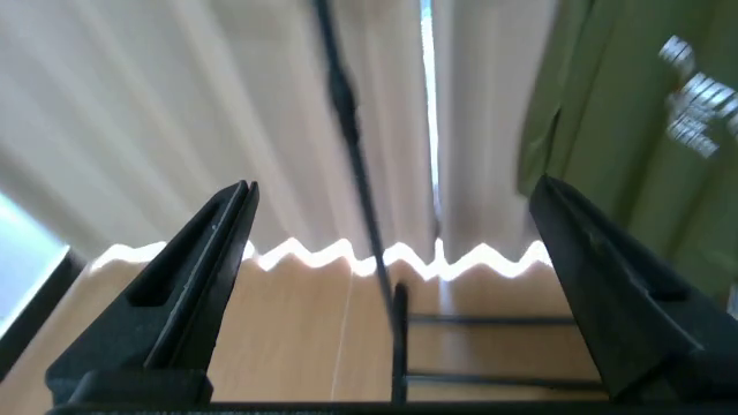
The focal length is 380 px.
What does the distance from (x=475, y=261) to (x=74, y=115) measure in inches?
44.77

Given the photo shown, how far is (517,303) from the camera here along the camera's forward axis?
105.4cm

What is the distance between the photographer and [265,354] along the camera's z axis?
109.0 cm

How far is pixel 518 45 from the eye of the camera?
0.635m

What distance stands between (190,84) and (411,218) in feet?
2.073

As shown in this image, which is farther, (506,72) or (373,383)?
(373,383)

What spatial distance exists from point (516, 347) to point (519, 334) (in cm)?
3.8

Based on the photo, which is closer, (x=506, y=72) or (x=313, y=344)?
(x=506, y=72)

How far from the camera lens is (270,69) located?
709mm

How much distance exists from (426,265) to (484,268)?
0.589 feet

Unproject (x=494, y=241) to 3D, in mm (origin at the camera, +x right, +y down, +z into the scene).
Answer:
(382, 98, 1087)

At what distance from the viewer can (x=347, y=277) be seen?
1.208m

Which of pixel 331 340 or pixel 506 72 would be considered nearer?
pixel 506 72

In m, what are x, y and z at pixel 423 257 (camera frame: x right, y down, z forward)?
(0.191, 0.157, 1.182)

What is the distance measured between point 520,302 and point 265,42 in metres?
0.928

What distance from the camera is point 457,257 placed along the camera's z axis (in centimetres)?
117.1

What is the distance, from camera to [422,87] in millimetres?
713

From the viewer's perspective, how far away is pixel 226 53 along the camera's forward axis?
699 mm

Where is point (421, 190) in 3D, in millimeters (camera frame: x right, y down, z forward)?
(148, -44, 951)

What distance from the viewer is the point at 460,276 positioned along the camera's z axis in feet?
3.744

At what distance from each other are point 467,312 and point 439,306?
8.1 centimetres
